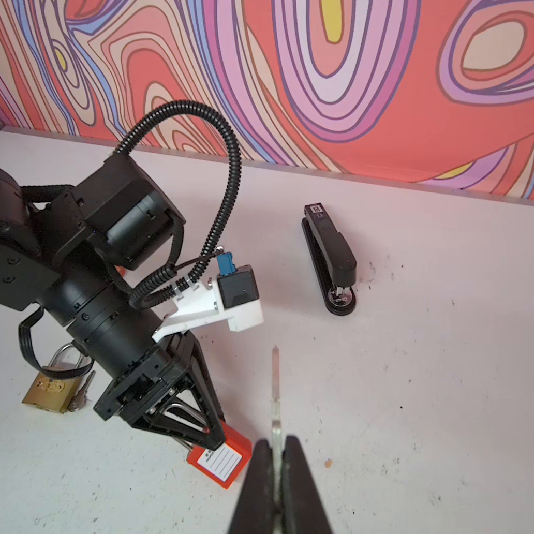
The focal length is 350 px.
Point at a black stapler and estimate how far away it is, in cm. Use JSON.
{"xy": [335, 264], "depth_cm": 38.2}
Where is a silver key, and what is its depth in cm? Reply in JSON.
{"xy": [76, 402], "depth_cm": 38.1}
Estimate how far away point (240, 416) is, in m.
0.36
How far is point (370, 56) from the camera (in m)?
0.46
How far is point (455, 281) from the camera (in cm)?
43.4
